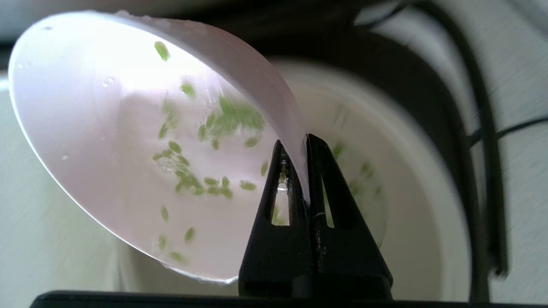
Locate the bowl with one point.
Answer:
(106, 141)

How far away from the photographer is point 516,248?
262 millimetres
